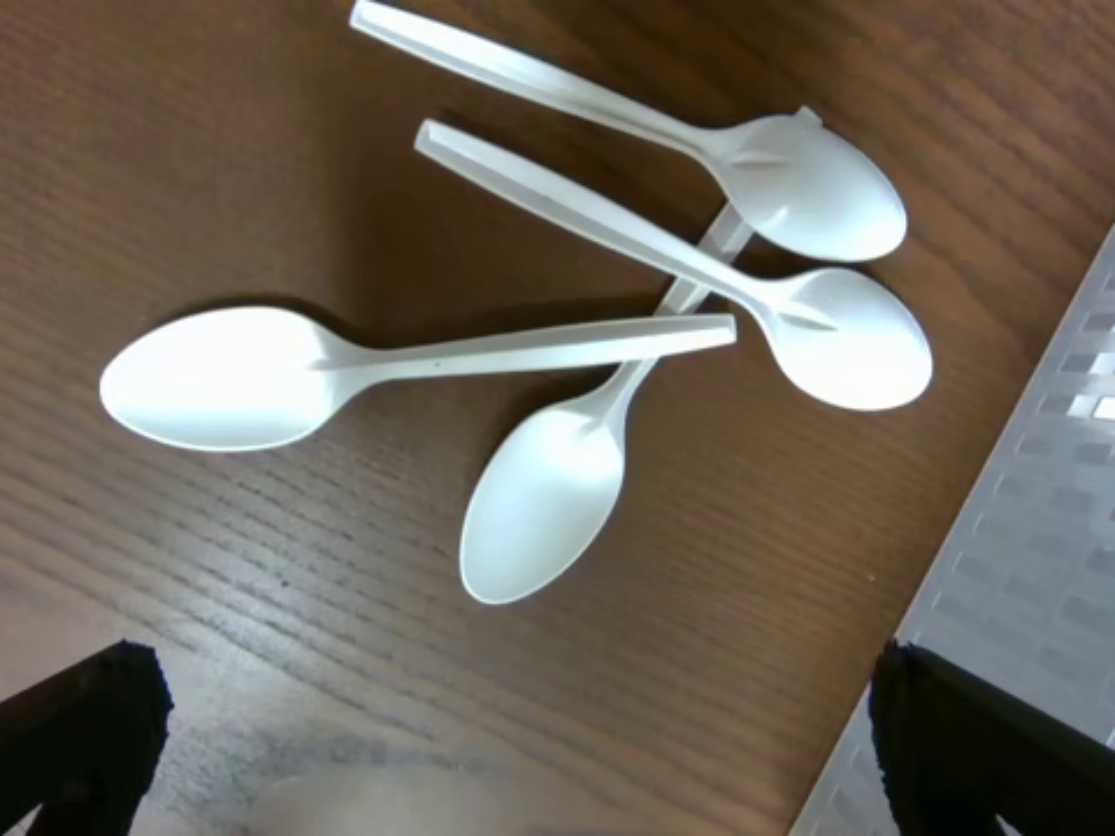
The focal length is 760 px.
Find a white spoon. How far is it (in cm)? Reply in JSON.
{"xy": [233, 379], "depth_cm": 19.7}
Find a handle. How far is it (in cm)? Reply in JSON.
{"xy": [593, 344], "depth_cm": 20.6}
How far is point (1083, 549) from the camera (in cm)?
18.7
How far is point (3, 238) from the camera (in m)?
0.20
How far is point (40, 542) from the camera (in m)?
0.20
